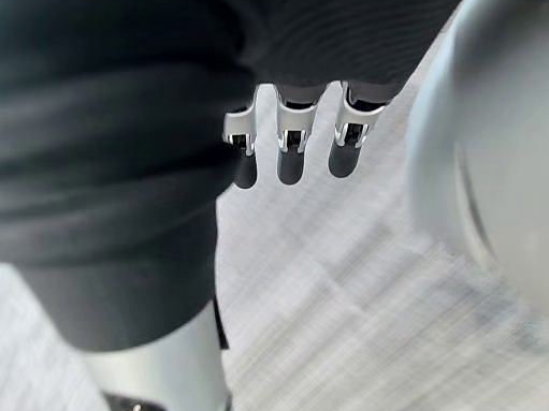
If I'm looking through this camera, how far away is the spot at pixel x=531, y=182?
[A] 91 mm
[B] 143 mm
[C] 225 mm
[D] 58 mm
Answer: [B] 143 mm
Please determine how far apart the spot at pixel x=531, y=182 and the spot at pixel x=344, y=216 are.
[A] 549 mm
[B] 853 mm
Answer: [A] 549 mm
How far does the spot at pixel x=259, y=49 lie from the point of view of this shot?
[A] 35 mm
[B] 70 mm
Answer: [B] 70 mm
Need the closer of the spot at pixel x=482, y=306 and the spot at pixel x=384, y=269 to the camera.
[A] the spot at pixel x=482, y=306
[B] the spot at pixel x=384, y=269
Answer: [A] the spot at pixel x=482, y=306
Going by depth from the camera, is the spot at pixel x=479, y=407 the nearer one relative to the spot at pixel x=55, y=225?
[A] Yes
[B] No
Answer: [B] No
